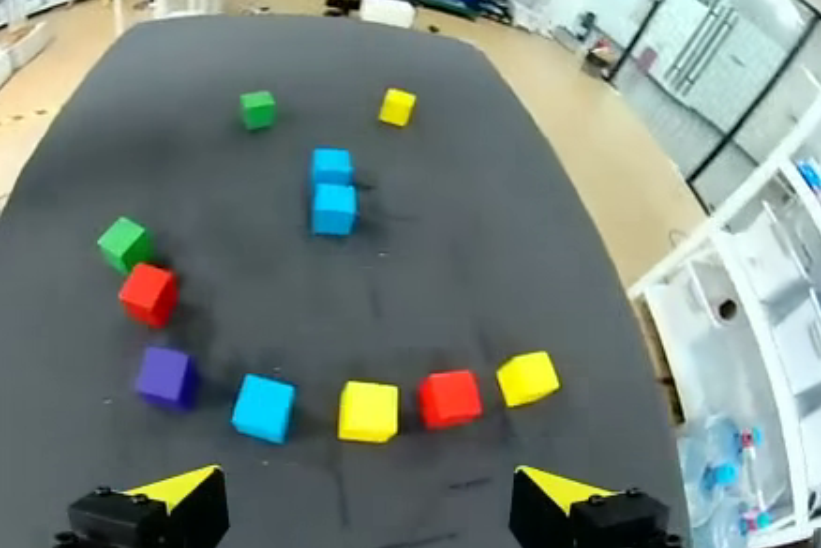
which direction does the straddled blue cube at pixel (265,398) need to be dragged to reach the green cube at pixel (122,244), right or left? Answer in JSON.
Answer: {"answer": "left"}
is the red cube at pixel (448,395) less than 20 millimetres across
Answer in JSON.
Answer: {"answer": false}
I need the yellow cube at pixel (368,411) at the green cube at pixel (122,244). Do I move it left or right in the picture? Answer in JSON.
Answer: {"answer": "left"}
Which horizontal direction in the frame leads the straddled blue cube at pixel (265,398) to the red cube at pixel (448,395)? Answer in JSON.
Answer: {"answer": "right"}
